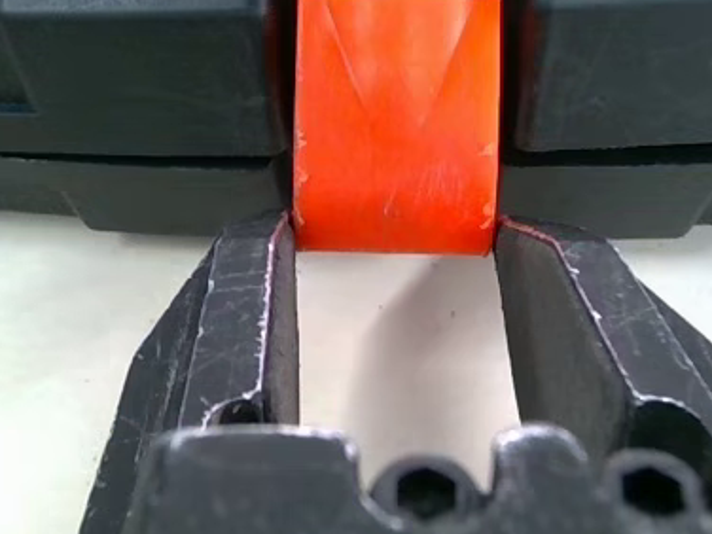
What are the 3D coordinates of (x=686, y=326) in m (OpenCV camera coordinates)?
(0.033, 0.006, 0.075)

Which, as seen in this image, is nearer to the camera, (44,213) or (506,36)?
(506,36)

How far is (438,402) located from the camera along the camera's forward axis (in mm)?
124

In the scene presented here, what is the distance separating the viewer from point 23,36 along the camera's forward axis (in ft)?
0.322

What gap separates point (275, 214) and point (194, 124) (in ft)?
0.065

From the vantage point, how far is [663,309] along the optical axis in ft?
0.251

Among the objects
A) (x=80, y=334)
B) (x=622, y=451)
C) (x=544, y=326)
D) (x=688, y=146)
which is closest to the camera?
(x=622, y=451)

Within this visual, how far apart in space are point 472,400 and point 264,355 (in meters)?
0.063

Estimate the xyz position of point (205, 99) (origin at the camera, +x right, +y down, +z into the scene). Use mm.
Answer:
(-21, -24, 103)

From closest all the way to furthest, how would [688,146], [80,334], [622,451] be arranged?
1. [622,451]
2. [688,146]
3. [80,334]

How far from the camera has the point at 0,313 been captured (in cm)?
13.8

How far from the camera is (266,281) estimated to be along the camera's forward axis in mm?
79

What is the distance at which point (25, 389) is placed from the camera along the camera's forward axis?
12.9 cm

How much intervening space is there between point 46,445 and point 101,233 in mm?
43

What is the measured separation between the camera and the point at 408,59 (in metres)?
0.095

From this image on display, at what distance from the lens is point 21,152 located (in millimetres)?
121

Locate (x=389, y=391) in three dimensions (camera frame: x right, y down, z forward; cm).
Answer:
(0.5, 2.0, 12.5)

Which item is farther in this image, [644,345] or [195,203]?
[195,203]

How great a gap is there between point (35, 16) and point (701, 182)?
0.099 meters

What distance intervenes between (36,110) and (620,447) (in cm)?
9.1

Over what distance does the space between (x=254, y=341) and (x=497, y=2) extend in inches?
2.18

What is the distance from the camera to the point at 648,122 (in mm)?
104

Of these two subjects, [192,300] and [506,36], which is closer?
[192,300]
